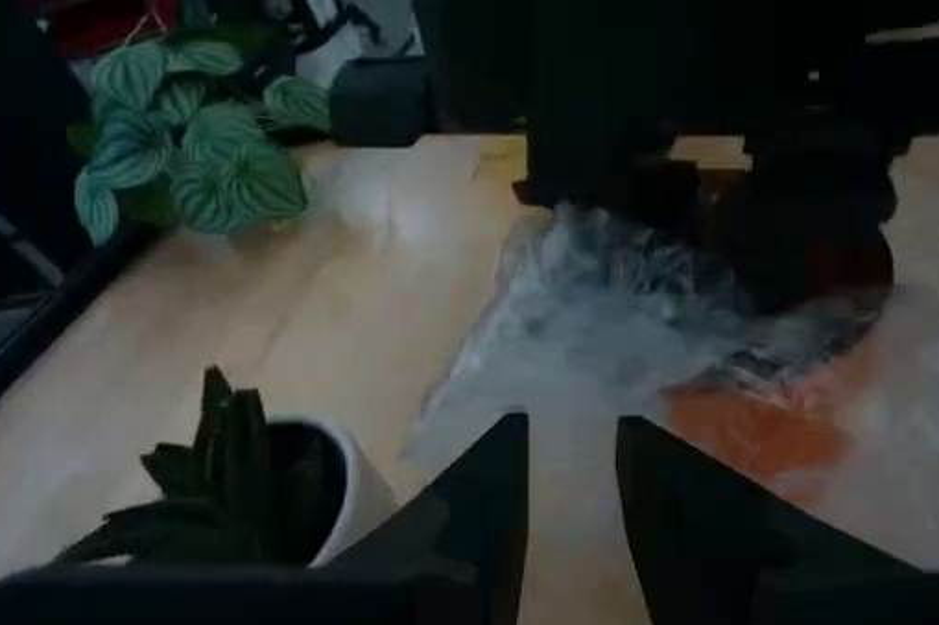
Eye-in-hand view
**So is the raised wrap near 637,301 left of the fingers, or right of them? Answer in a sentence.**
To line up with the raised wrap near 637,301, the gripper must shift right.

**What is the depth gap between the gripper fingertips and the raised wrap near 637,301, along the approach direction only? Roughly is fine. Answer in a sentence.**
The gripper's remaining advance to be level with the raised wrap near 637,301 is 4 cm.

